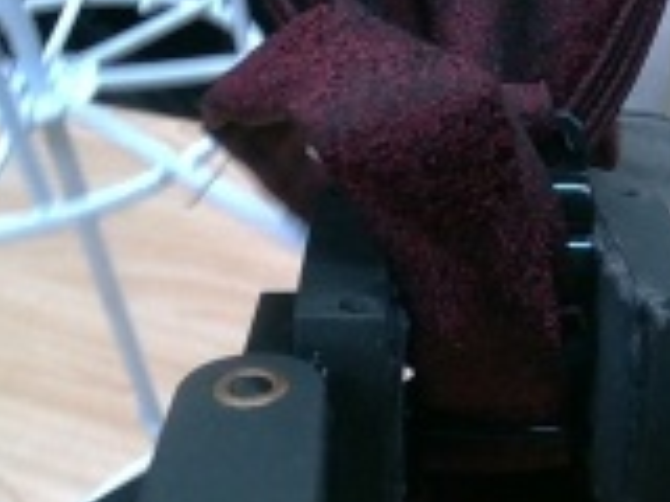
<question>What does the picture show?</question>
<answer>It shows a close-up of dark red fabric among black gripper parts, with a white bar frame in the background.</answer>
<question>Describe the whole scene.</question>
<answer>A piece of dark red, speckled fabric is bunched up among black mechanical parts, which look like a gripper. Behind it on the left is a white frame of thin bars, with a light wood-grain surface below. The image is rather blurry.</answer>
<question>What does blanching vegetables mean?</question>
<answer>Boiling briefly, then cooling in ice water</answer>
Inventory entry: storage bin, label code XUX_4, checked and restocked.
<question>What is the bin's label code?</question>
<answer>XUX_4</answer>
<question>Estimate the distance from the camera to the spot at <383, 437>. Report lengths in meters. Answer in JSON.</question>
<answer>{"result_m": 0.078}</answer>
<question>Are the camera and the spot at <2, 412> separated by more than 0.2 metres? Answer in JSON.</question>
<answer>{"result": true}</answer>
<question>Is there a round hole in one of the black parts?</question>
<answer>Yes, there is.</answer>
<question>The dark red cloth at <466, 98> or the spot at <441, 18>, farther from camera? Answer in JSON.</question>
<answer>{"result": "spot at <441, 18>"}</answer>
